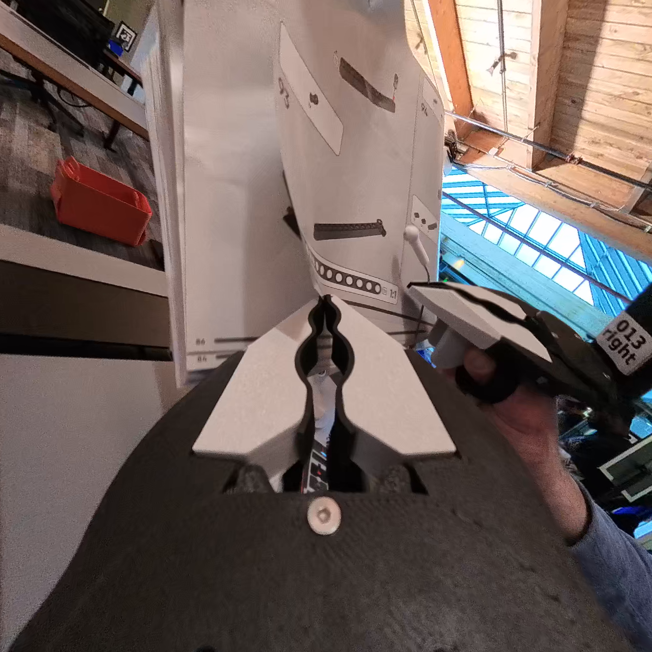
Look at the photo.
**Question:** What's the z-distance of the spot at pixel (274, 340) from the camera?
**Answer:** About 0.100 m

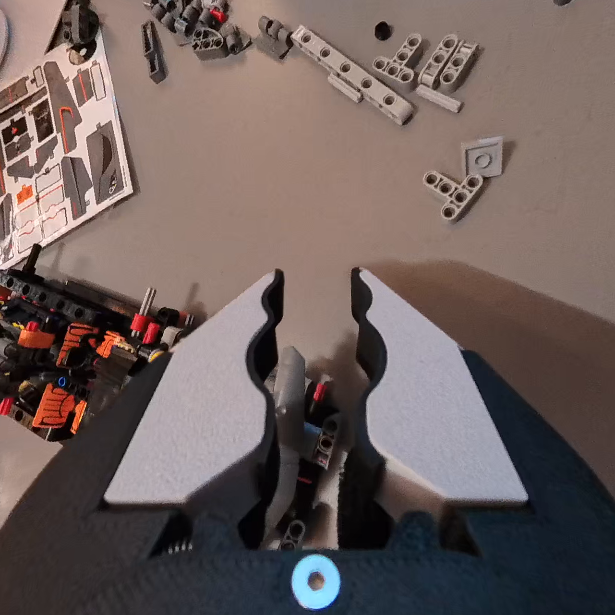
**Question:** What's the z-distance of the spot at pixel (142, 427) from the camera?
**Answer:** About 0.075 m

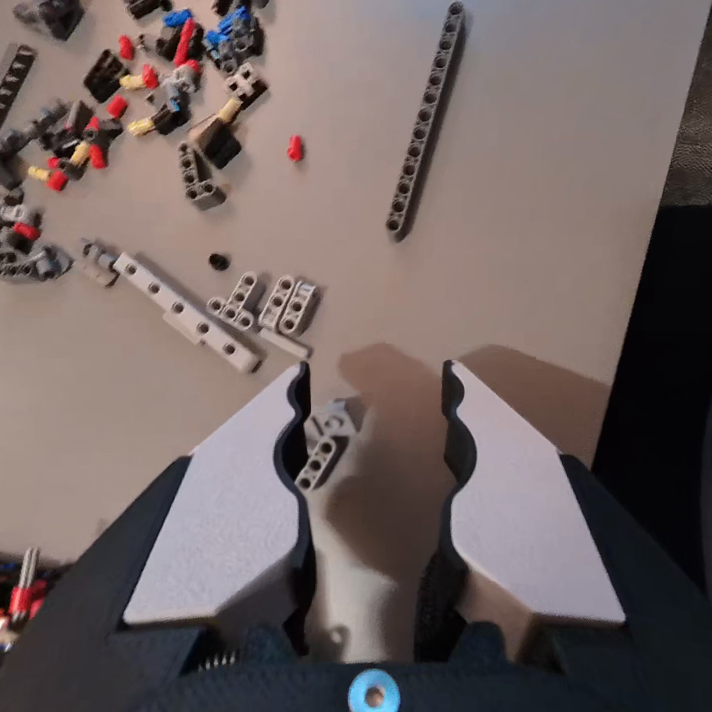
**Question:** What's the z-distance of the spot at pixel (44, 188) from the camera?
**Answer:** About 0.237 m

